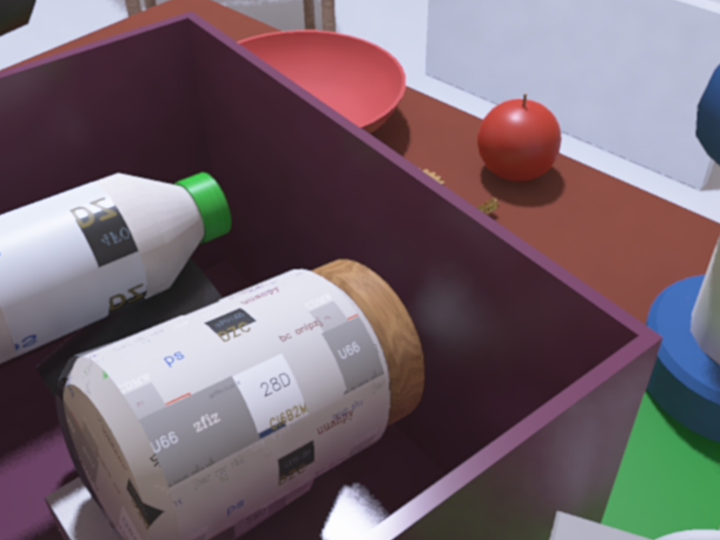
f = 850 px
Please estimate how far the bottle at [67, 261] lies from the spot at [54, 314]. approx. 22 mm
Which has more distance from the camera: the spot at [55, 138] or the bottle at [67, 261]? the spot at [55, 138]
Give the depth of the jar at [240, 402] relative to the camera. approx. 242 mm
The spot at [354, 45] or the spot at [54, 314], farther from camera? the spot at [354, 45]
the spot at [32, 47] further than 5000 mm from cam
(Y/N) N
